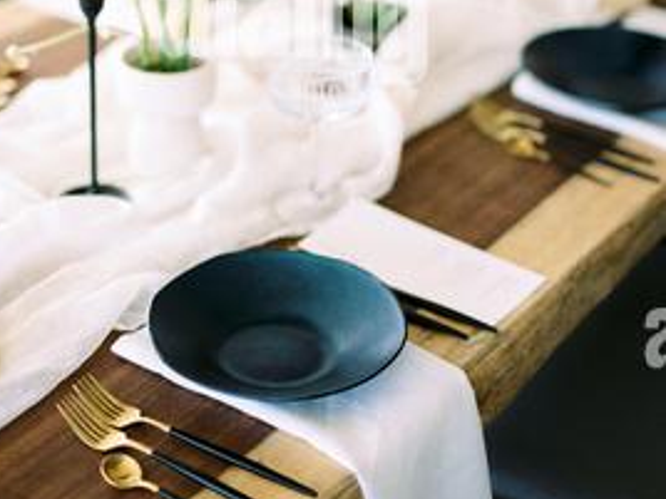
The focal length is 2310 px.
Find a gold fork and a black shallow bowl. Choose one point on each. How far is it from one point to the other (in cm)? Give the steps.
Gold fork: pixel (120, 440), depth ≈ 151.4 cm
Black shallow bowl: pixel (277, 326), depth ≈ 163.1 cm
Offset across the image ≈ 11.9 cm
Depth offset = 163.1 − 151.4 = 11.7 cm
Total distance = √(offset across the image² + depth offset²) = √(11.9² + 11.7²) = 16.7 cm
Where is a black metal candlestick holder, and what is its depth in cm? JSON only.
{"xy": [93, 105], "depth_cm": 174.7}
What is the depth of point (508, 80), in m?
2.08
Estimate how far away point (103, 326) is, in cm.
161.5
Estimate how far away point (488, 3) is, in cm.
223.3
